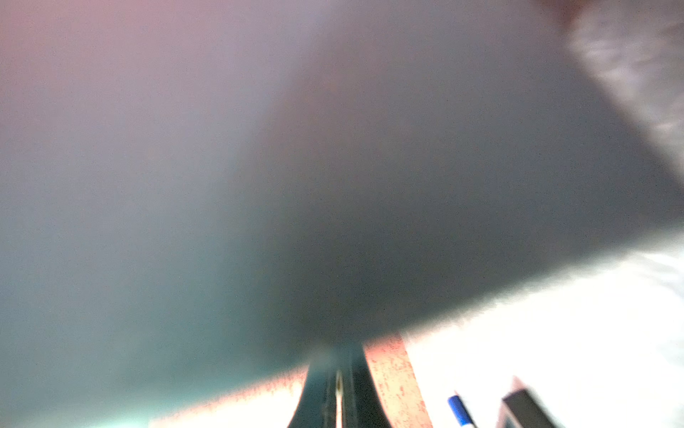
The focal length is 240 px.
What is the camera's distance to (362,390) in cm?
6.5

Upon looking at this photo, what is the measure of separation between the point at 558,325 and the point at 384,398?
23.62 inches

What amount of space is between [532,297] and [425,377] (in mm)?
420

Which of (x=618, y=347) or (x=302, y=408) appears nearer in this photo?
(x=302, y=408)

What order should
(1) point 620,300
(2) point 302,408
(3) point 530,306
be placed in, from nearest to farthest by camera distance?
(2) point 302,408, (1) point 620,300, (3) point 530,306

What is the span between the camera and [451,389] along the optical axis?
33.9 cm

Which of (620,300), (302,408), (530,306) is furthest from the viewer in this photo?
(530,306)

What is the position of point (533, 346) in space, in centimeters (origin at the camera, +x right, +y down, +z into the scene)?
(12.9, 8.4, 15.7)

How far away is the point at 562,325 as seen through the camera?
0.13 metres

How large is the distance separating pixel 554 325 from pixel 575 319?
0.02m

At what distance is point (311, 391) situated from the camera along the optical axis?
6.5cm

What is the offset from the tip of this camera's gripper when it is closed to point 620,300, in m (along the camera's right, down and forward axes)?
(0.118, -0.015, 0.005)

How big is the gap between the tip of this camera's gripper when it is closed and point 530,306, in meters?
0.13

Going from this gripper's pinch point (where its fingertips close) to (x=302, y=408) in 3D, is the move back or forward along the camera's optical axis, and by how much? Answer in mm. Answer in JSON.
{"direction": "back", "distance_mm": 35}

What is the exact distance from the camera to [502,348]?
0.19 m

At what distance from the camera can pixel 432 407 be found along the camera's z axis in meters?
0.47

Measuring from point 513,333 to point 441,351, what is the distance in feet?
0.64

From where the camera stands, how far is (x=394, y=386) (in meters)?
0.60

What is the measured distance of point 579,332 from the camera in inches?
4.80

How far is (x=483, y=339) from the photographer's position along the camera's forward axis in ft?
0.71

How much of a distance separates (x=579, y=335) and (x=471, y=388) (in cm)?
20.3

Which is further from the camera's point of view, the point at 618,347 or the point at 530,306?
the point at 530,306

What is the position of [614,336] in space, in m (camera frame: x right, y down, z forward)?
(0.124, 0.053, 0.106)

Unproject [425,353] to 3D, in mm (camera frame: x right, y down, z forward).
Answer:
(154, 232, 415)
